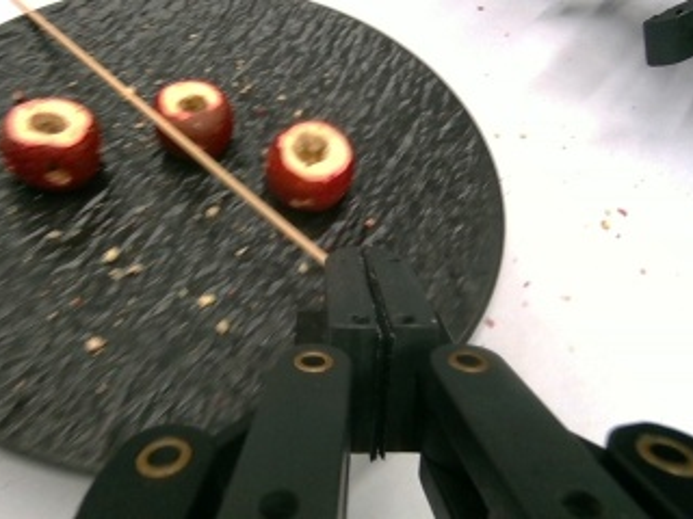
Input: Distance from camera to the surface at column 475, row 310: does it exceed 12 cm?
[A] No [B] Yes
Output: B
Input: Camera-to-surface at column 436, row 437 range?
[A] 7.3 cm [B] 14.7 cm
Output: A
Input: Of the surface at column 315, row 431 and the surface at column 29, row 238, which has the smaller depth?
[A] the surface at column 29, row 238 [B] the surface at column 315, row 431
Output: B
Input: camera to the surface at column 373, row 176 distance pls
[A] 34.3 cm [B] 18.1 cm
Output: B
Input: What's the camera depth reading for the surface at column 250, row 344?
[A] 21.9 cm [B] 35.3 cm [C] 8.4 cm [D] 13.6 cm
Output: D
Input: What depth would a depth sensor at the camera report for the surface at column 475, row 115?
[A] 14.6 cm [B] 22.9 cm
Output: B
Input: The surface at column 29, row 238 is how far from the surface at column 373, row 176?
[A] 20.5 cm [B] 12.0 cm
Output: B
